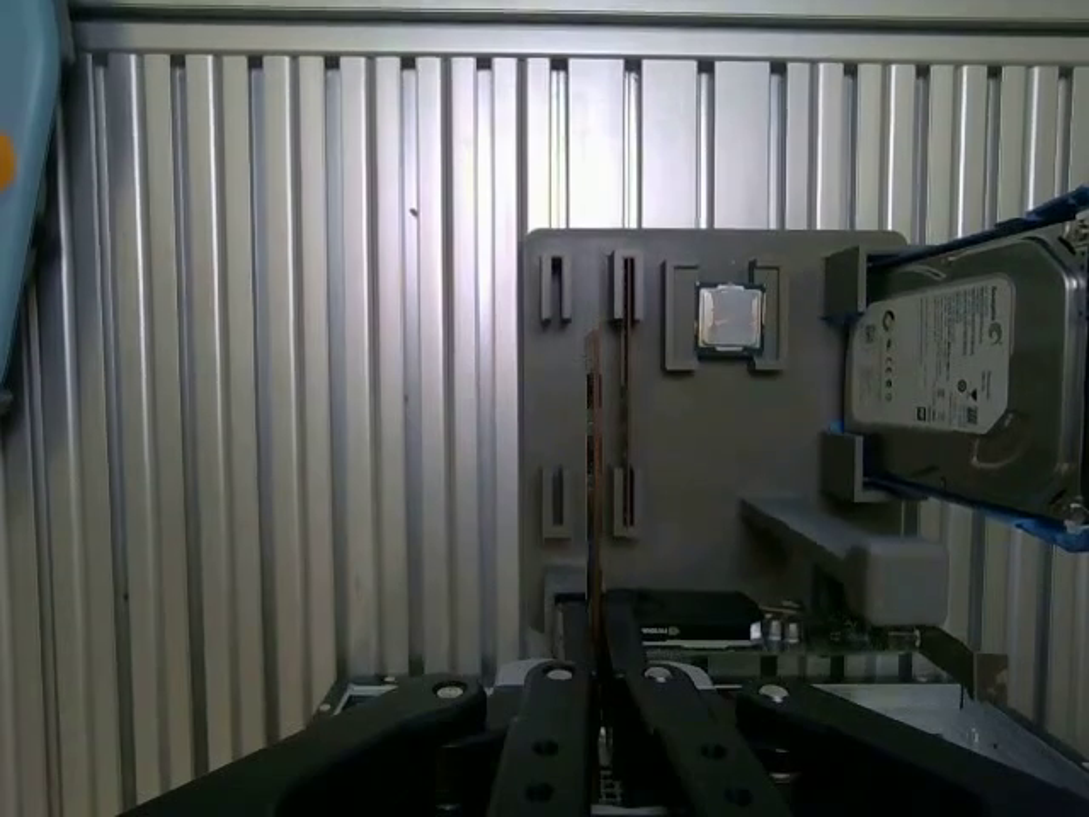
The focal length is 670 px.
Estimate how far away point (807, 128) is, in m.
0.36
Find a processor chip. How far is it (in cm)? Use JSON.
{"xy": [732, 307], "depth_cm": 34.2}
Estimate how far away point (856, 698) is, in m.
0.37
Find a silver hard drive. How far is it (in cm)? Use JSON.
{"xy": [965, 348], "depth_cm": 26.2}
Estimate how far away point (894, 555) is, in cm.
22.7
